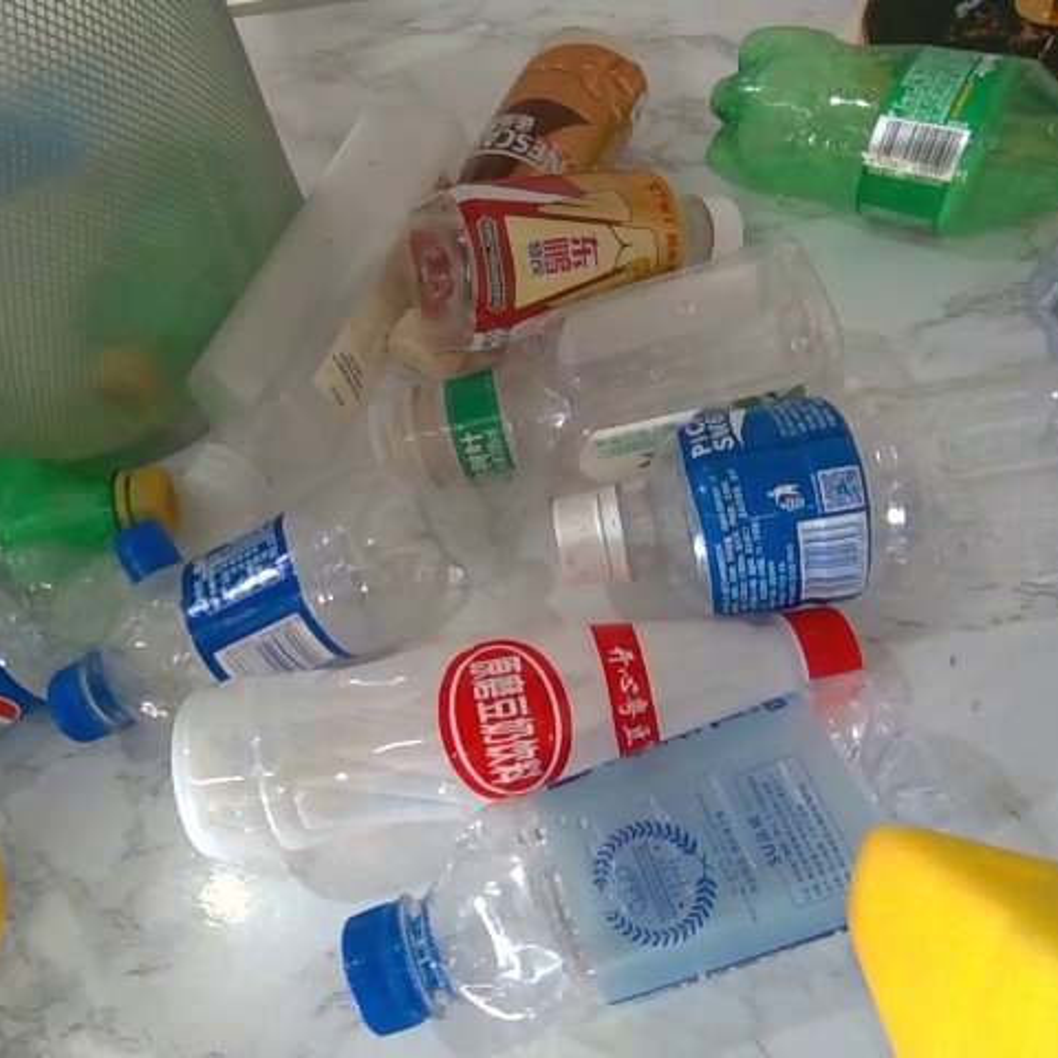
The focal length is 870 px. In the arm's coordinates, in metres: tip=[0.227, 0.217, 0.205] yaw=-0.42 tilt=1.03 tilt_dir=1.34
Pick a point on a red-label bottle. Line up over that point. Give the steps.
Red-label bottle: at (521, 715)
Going straight down, the gripper lands at: (598, 994)
Gap right in the picture ≈ -0.014 m
Gap up in the picture ≈ 0.070 m
Picture right, in the arm's axes = (cos(yaw), sin(yaw)) = (cos(-0.42), sin(-0.42)) = (0.913, -0.408)
Picture up, in the arm's axes = (-sin(yaw), cos(yaw)) = (0.408, 0.913)
Move = gap right × picture right + gap up × picture up = -0.014 × (0.913, -0.408) + 0.070 × (0.408, 0.913) = (0.016, 0.070) m
Goal = tip + move = (0.227, 0.217) + (0.016, 0.070) = (0.243, 0.287) m
Length of the move = √(0.016² + 0.070²) = 0.072 m
Lined up already (within 0.02 m)? 0.072 ≥ 0.02, so no
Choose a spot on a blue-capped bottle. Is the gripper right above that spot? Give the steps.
Blue-capped bottle: at (598, 893)
Going straight down, the gripper lands at: (598, 994)
Gap right in the picture ≈ 0.004 m
Gap up in the picture ≈ 0.021 m
Picture right, in the arm's axes = (cos(yaw), sin(yaw)) = (cos(-0.42), sin(-0.42)) = (0.913, -0.408)
Picture up, in the arm's axes = (-sin(yaw), cos(yaw)) = (0.408, 0.913)
Move = gap right × picture right + gap up × picture up = 0.004 × (0.913, -0.408) + 0.021 × (0.408, 0.913) = (0.012, 0.018) m
Goal = tip + move = (0.227, 0.217) + (0.012, 0.018) = (0.239, 0.235) m
Length of the move = √(0.012² + 0.018²) = 0.022 m
Lined up (within 0.02 m)? 0.022 ≥ 0.02, so no
